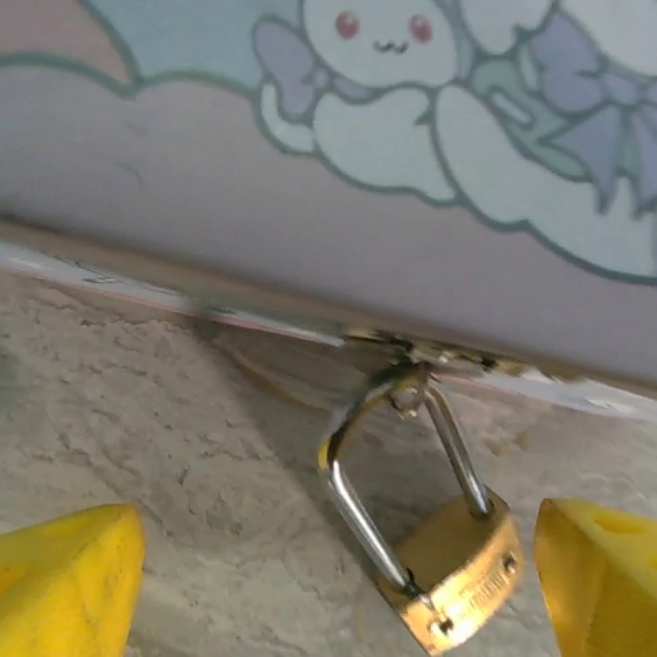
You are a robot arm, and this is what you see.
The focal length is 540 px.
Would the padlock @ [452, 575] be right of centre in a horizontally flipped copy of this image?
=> no
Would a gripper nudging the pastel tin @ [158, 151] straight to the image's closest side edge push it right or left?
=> left
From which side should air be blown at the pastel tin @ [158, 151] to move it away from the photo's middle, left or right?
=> right
